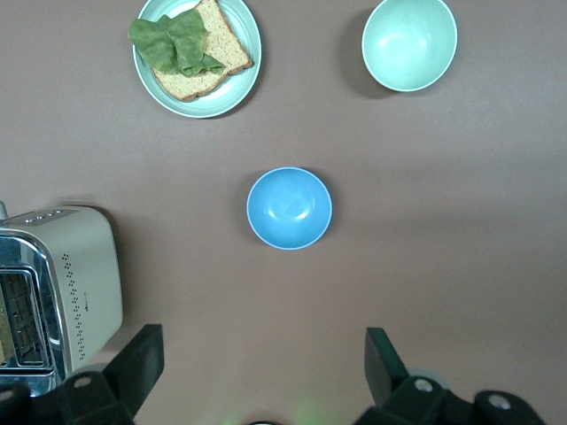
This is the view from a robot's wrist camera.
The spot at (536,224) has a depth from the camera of 59 cm.
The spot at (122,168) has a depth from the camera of 60 cm.
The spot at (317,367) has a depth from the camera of 67 cm.
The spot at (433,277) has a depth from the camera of 62 cm.
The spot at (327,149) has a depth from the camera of 58 cm.
